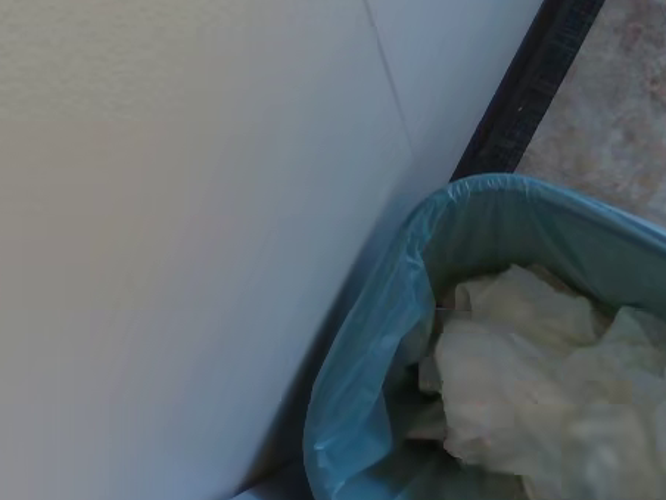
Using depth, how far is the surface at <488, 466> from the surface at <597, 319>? about 15.1 cm
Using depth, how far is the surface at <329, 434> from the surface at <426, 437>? about 18.6 cm
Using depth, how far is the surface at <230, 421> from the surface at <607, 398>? about 34.6 cm
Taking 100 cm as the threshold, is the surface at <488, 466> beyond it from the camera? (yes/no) no
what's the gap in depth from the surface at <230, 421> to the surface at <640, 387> about 21.1 cm
